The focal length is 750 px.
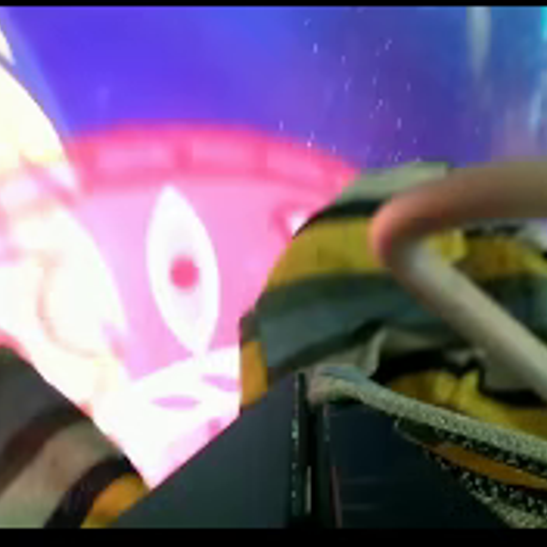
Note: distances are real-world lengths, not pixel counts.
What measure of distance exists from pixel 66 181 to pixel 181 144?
62mm

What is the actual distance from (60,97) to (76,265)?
0.075m

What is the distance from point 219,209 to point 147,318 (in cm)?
6.7

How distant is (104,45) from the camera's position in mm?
345

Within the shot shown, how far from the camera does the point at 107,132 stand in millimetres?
343

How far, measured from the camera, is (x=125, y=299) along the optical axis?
1.123ft

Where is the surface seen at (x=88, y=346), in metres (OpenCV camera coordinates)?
(-0.082, 0.033, 0.331)

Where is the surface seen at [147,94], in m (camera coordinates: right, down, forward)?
(-0.060, -0.085, 0.356)

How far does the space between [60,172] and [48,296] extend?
0.055 metres

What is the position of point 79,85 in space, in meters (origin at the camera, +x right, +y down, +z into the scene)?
(-0.088, -0.085, 0.337)

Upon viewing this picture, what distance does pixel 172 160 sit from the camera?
0.361 m

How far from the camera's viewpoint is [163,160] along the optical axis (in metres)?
0.358

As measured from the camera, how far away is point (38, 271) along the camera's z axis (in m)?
0.320

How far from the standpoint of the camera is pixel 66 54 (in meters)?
0.335

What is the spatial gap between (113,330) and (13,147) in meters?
0.091

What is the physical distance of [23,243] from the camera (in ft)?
1.040

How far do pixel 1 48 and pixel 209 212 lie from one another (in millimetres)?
119

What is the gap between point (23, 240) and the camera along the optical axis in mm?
317
